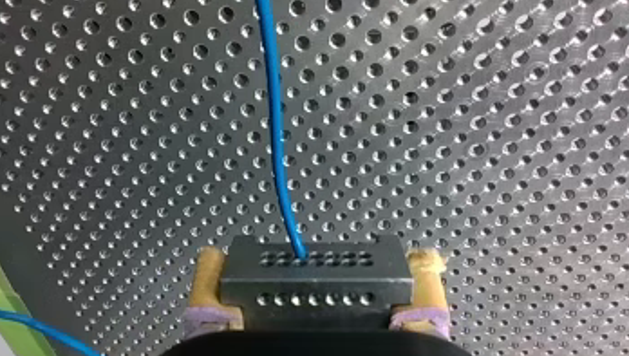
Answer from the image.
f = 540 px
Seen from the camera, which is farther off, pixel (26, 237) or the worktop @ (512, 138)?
pixel (26, 237)
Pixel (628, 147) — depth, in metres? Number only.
0.330
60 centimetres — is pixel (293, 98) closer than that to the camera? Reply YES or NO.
YES
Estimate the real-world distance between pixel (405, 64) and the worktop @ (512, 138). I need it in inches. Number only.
3.2
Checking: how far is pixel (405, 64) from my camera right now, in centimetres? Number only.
31.7
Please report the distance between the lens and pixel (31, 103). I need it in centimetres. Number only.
35.0
